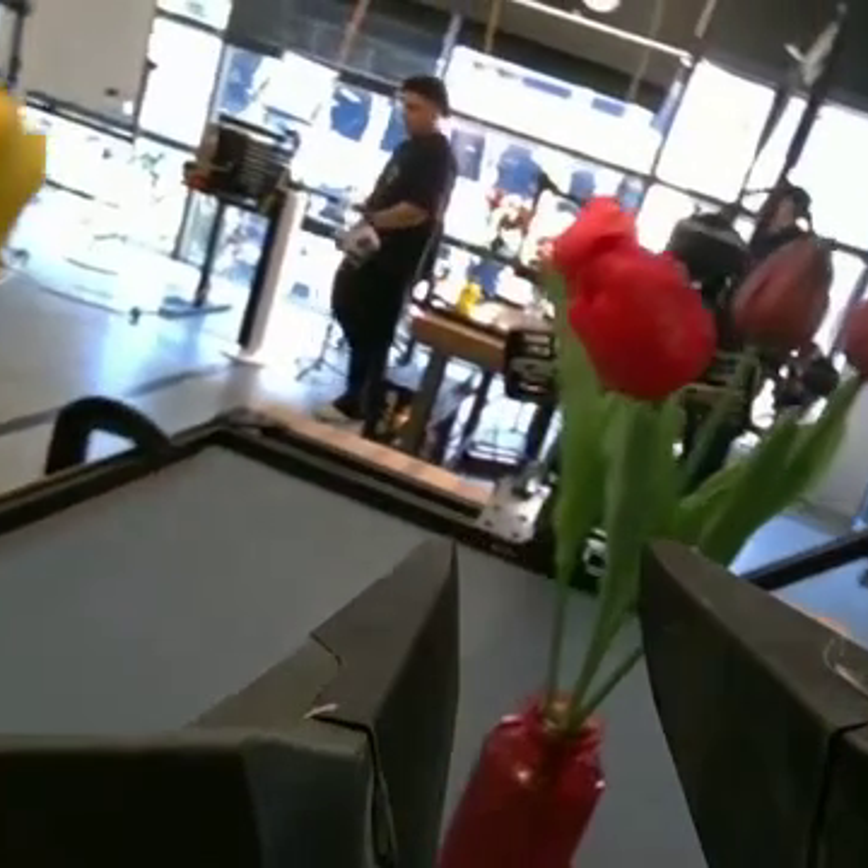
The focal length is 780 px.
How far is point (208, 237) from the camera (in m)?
4.74
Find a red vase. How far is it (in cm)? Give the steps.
Location: (536, 779)
Endpoints: (473, 775), (586, 824)
Size in the image = sqrt((586 - 473)^2 + (824 - 775)^2) = 123 px
Real size: about 4.8 cm
Depth = focal length * real size / size in the image = 780 * 4.8 / 123 = 30.4 cm
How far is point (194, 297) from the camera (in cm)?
477.3
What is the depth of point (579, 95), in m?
4.54
